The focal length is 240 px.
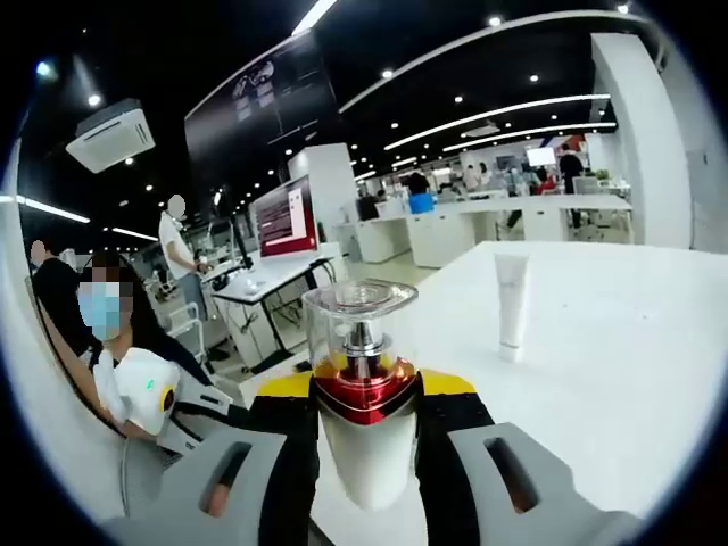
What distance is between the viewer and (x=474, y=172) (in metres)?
5.098

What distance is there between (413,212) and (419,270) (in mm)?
792

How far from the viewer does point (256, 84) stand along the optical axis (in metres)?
0.512

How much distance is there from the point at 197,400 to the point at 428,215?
2.973m

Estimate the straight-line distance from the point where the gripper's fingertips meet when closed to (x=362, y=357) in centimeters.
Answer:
5.1

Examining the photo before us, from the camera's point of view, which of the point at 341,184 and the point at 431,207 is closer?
the point at 431,207

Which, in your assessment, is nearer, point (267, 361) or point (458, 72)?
point (267, 361)

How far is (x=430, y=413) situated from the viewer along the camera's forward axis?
0.229 feet

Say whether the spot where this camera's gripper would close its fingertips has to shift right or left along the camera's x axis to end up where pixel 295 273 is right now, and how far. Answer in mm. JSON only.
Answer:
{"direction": "left", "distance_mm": 192}

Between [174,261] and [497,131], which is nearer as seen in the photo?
[174,261]

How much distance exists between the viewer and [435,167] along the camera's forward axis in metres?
5.381

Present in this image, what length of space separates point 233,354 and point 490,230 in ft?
12.055

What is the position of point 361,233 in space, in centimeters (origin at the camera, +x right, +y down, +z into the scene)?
(-8.9, -58.2, 401.5)

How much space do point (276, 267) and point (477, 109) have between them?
518.5 centimetres

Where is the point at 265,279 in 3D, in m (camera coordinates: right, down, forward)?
(-0.269, 0.029, 0.604)

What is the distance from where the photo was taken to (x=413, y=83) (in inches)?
113.64

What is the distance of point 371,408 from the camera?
82 mm

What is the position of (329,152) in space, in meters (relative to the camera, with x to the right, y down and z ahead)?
(-0.780, -2.426, 4.606)

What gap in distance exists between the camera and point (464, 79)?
268.5 cm

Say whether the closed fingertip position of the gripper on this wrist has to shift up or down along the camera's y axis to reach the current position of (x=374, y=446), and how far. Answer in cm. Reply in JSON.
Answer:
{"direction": "down", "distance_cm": 2.2}

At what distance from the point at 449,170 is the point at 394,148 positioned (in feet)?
4.768

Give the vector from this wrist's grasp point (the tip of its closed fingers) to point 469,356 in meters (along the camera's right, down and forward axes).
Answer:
(0.175, 0.105, 0.260)

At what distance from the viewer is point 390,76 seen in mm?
2376

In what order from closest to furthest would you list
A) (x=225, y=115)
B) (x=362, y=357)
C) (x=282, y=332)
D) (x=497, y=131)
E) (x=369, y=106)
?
1. (x=362, y=357)
2. (x=225, y=115)
3. (x=282, y=332)
4. (x=369, y=106)
5. (x=497, y=131)

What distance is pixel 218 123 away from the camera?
588 mm

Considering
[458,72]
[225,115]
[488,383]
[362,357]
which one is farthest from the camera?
[458,72]

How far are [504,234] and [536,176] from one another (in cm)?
136.8
